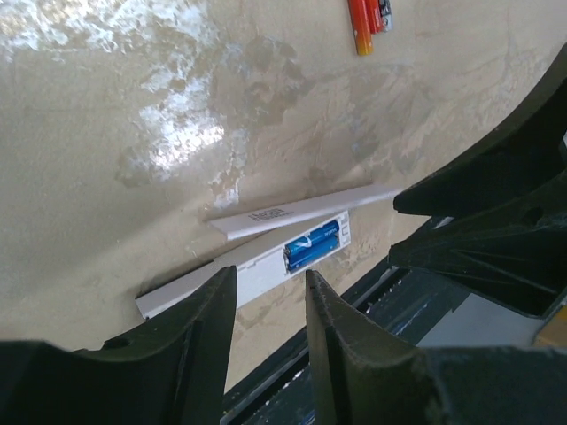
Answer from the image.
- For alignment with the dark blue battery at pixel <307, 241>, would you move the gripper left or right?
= right
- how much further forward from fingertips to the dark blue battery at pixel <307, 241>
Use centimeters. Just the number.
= 6.3
